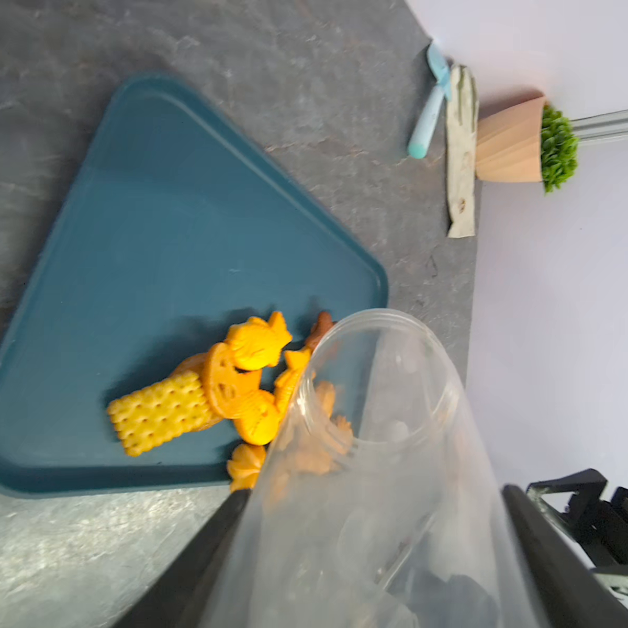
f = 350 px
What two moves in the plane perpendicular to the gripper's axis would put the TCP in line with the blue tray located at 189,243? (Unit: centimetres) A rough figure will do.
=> Shift 11 cm to the left and 2 cm up.
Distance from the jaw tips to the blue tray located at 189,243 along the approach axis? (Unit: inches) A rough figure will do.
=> Something like 6 in.
